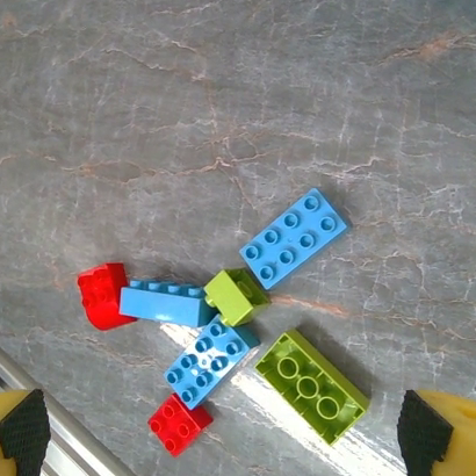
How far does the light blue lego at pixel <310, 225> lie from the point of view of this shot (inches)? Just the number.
11
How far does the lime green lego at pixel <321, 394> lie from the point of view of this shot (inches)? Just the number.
11
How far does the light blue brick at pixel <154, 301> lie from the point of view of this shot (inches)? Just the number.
12
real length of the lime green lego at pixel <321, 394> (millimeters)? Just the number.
64
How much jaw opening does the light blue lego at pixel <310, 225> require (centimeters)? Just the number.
3
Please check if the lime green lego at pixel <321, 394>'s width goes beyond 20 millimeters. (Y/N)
Y
